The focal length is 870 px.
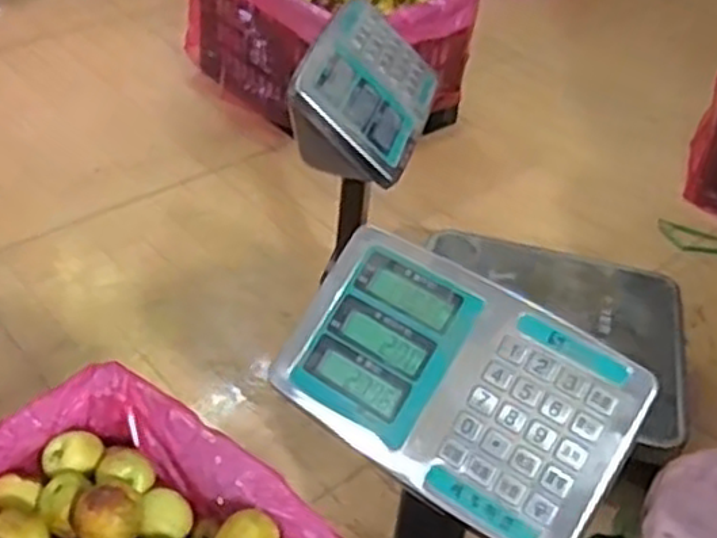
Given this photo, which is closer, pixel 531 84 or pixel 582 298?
pixel 582 298

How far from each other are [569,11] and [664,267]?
0.939 metres

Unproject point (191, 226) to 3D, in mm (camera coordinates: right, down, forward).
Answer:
(-252, -64, 1313)

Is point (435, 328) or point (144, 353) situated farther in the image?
point (144, 353)

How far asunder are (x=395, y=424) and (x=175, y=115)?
108.0 cm

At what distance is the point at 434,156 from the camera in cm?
154.2

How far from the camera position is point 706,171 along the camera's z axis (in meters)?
1.463

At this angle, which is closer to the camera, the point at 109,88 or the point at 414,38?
the point at 414,38

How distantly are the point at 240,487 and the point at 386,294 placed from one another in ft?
0.560

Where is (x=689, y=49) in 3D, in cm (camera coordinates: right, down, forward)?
(72.6, -48.2, 189.0)

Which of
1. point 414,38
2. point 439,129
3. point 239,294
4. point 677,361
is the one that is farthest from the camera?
point 439,129

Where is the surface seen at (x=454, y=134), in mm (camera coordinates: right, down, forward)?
(179, -250, 1609)

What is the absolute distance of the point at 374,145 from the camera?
0.862 metres

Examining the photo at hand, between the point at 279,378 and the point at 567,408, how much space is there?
206 mm

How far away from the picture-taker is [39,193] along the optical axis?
1.387 m

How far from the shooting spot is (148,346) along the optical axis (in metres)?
1.123

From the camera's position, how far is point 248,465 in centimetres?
57.8

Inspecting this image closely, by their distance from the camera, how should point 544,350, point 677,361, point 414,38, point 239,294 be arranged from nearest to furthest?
point 544,350
point 677,361
point 239,294
point 414,38

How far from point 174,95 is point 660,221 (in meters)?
0.892

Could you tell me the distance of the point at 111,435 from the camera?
62.8cm

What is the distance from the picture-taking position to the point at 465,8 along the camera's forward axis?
58.26 inches

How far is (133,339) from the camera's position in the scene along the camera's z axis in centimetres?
113.0

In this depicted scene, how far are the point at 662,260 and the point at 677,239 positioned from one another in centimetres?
6.5
